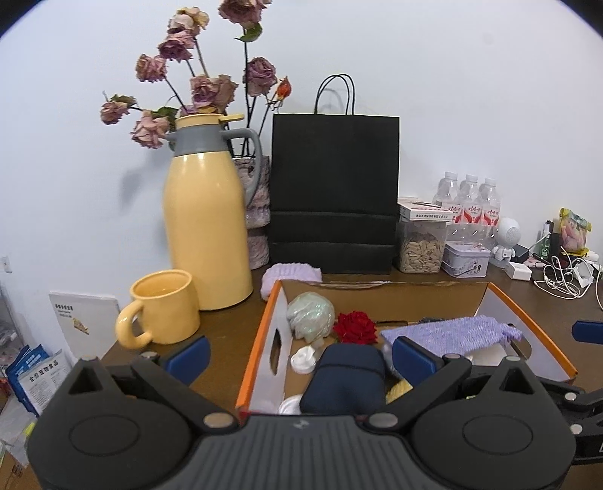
Q: Does pixel column 230, row 197 lie farther from the camera than the navy case at column 345, row 379? Yes or no?
A: yes
Q: Which is farther from the spot the photo was taken from, the yellow thermos at column 207, row 234 or the purple knitted cloth at column 452, row 334?
A: the yellow thermos
Q: Say whether the pale shimmery ball at column 310, row 316 is located less than 60 cm from the camera that shot this. Yes or no?
A: yes
Q: Estimate, in the real 3D scene, the distance from the white cap at column 303, row 360 to pixel column 468, row 147.
A: 64.2 cm
Q: Give the depth of pixel column 101, row 192 relative to the camera.
A: 64.4 cm
Q: What's the distance to the white cap at column 303, row 360 from the camera position?
A: 30.7 cm
Q: From this vantage point, how far off is the seed jar at column 422, row 245?
A: 54.8 cm
Q: Which sits further from the lens, the open cardboard box at column 260, row 339 or pixel column 184, row 259?
A: pixel column 184, row 259
